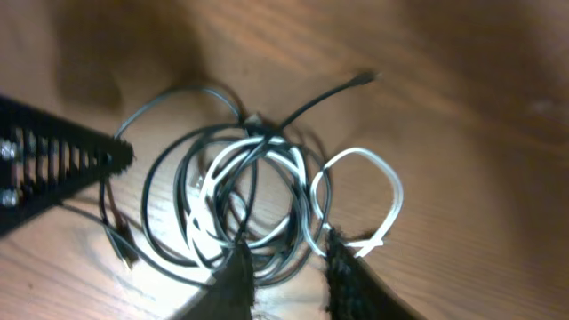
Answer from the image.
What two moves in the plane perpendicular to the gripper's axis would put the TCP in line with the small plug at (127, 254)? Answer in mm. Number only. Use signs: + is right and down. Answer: [-152, 130]
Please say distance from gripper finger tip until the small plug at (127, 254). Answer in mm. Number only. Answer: 246
